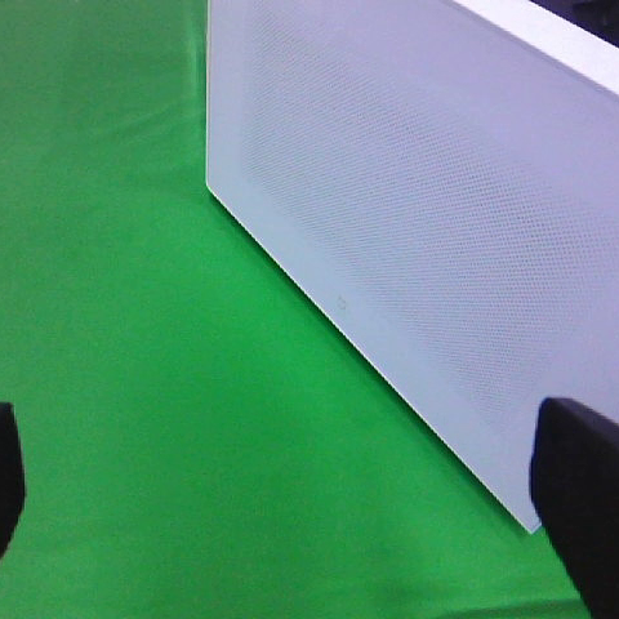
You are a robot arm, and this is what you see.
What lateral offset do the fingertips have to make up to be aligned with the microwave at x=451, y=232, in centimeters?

About 8.2 centimeters right, I think.

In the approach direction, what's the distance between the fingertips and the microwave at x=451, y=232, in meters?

Still 0.181 meters.

